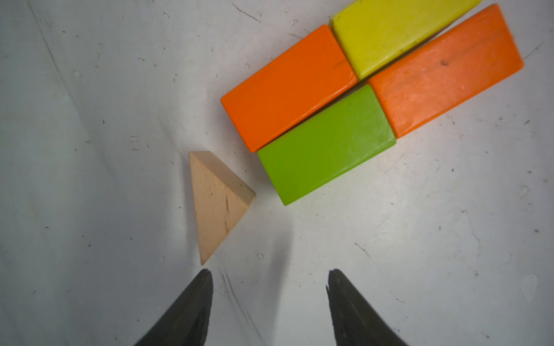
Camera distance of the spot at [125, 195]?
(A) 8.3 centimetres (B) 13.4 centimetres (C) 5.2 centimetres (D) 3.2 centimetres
(B)
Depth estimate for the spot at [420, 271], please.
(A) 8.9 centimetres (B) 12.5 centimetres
(B)
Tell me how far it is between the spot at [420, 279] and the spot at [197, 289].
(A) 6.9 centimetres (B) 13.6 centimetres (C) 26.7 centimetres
(B)
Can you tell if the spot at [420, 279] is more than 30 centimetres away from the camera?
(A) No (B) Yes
(A)
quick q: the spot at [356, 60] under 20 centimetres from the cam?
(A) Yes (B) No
(A)
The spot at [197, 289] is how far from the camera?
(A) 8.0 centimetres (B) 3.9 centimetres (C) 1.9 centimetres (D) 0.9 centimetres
(A)
